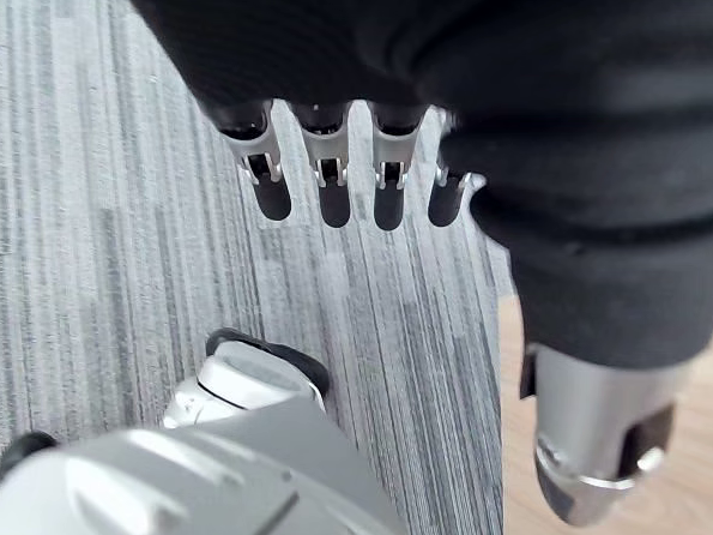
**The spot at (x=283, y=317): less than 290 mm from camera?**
Nope.

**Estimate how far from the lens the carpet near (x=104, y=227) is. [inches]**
It's roughly 21.4 in from the lens.

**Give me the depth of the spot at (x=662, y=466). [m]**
About 0.289 m from the camera.

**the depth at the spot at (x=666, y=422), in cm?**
Approximately 5.6 cm.

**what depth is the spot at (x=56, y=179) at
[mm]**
Approximately 543 mm.

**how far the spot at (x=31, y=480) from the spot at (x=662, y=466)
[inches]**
I'd say 16.6 in.

